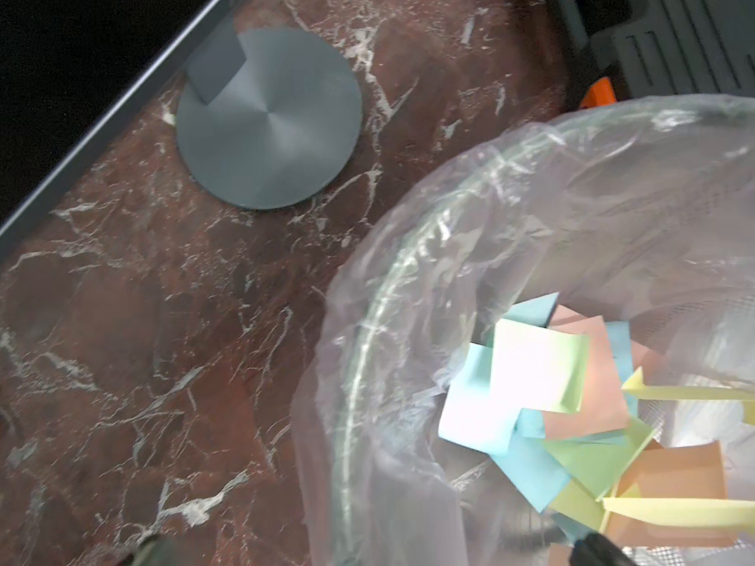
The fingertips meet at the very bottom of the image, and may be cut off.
The side offset from the fingertips to the pink sticky note at (603, 414) works out to 15 centimetres to the right.
The along-axis distance from the fingertips to the blue sticky note at (528, 464) works out to 16 centimetres.
Horizontally, the blue sticky note at (528, 464) is offset from the gripper to the right.
To be level with the pink sticky note at (603, 414), the gripper must still advance 15 centimetres.
